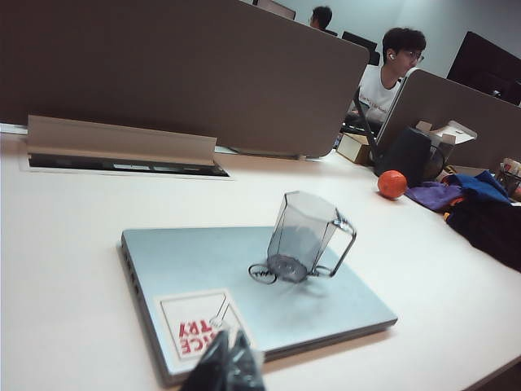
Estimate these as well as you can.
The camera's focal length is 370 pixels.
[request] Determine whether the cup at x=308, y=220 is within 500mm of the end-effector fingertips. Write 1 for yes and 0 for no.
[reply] 1
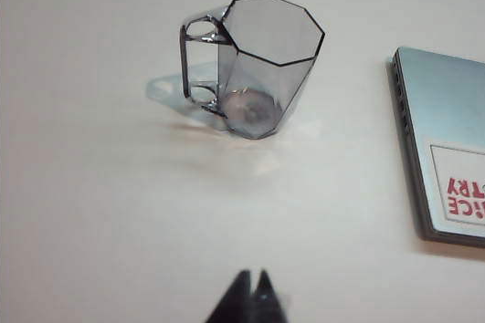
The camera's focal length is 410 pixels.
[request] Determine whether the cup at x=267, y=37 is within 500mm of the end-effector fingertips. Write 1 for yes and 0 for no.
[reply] 1
